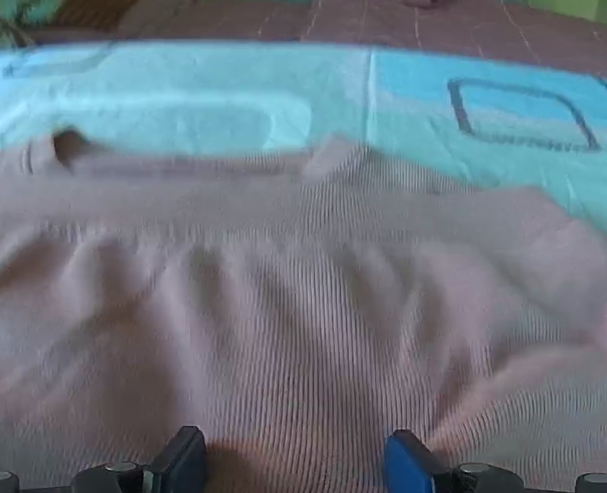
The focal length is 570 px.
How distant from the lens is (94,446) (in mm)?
149

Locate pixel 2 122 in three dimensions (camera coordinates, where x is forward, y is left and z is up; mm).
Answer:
(394, 233, 102)

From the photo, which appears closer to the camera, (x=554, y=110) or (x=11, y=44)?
(x=554, y=110)

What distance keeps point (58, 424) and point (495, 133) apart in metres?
0.32

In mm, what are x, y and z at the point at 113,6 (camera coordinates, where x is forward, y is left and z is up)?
(1629, 594, 774)

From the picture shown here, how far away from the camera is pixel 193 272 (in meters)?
0.22

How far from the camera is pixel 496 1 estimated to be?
1.68 m

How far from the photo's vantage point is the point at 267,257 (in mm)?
232

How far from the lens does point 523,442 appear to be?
161 mm

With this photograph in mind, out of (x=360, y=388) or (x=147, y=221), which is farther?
(x=147, y=221)

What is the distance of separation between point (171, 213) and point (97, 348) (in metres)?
0.10

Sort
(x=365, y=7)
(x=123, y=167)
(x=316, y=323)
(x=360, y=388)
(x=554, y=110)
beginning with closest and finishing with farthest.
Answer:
(x=360, y=388), (x=316, y=323), (x=123, y=167), (x=554, y=110), (x=365, y=7)

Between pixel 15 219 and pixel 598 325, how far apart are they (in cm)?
26.7

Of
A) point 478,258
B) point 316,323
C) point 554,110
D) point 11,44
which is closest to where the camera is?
point 316,323

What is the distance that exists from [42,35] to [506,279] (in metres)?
1.48

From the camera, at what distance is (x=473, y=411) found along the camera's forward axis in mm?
171

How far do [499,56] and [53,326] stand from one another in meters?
1.26

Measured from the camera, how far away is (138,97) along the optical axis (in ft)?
1.35

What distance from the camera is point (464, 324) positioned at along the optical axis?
8.02 inches

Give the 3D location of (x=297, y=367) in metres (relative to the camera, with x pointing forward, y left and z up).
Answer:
(0.181, 0.002, -0.039)

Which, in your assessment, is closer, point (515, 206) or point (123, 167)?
point (515, 206)

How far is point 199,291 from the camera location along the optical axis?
20.9cm

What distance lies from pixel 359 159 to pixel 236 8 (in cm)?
161.6
